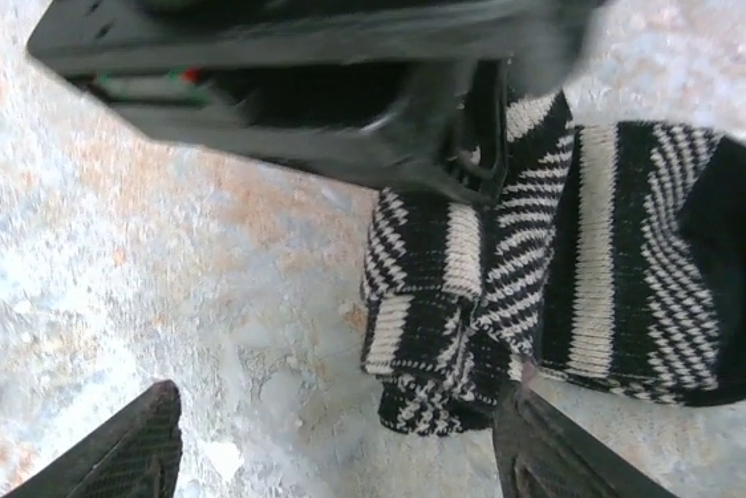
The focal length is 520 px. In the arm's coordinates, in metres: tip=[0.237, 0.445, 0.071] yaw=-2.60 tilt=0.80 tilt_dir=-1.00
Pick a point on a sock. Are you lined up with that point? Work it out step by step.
Sock: pixel (600, 276)
Going straight down, the gripper lands at: (342, 410)
Gap right in the picture ≈ 0.076 m
Gap up in the picture ≈ 0.037 m
Picture right, in the arm's axes = (cos(yaw), sin(yaw)) = (cos(-2.60), sin(-2.60)) = (-0.857, -0.516)
Picture up, in the arm's axes = (-sin(yaw), cos(yaw)) = (0.516, -0.857)
Move = gap right × picture right + gap up × picture up = 0.076 × (-0.857, -0.516) + 0.037 × (0.516, -0.857) = (-0.046, -0.071) m
Goal = tip + move = (0.237, 0.445) + (-0.046, -0.071) = (0.191, 0.374) m
Length of the move = √((-0.046)² + (-0.071)²) = 0.085 m
Lined up (within 0.02 m)? 0.085 ≥ 0.02, so no
